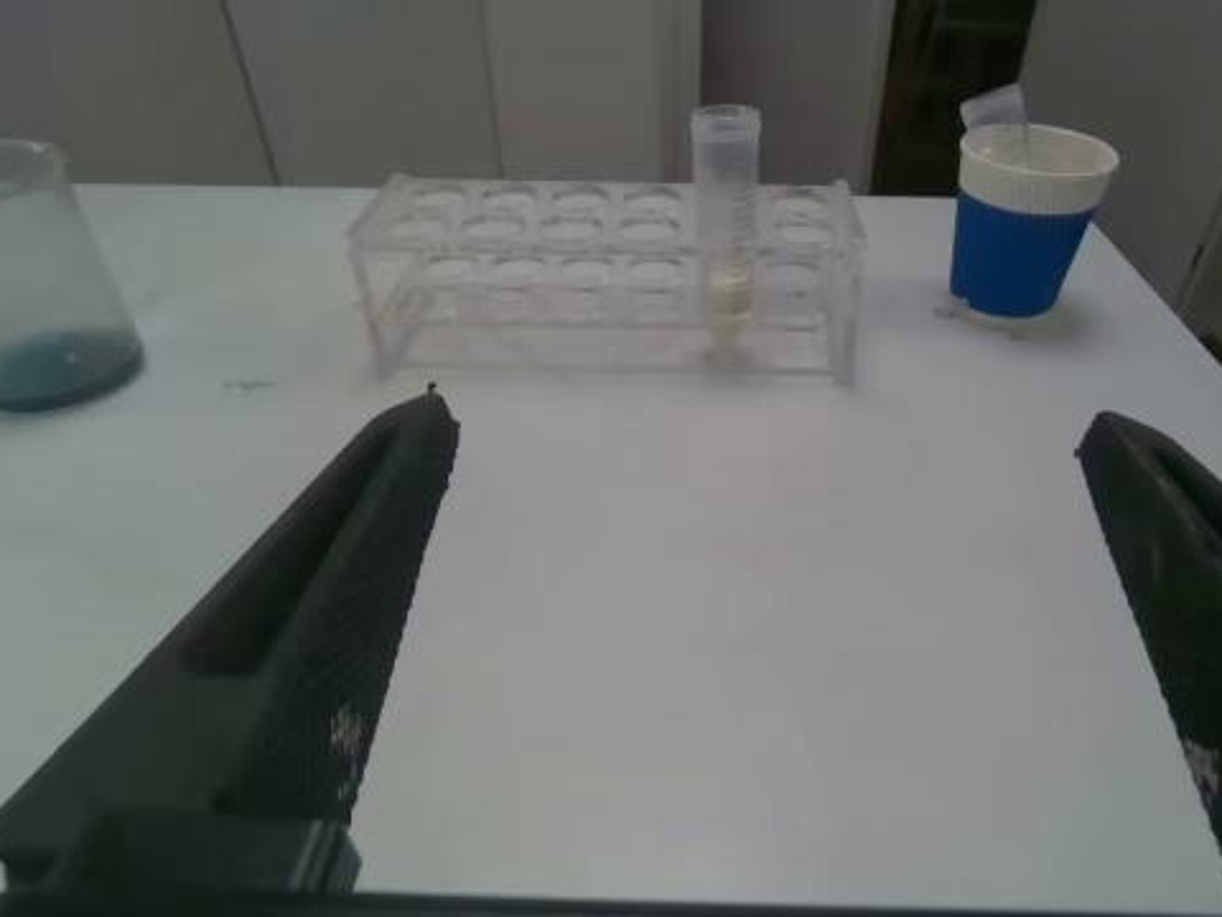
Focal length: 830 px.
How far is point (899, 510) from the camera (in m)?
0.343
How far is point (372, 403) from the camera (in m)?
0.398
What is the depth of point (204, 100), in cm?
129.3
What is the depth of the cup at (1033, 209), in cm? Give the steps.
Actual size: about 10.1 cm
Opposite edges: (1026, 319), (1040, 126)
Size in pixels = sqrt((1040 - 1026)^2 + (319 - 126)^2) = 194 px
Depth = focal length * actual size / size in pixels = 830 * 10.1 / 194 = 43.2 cm
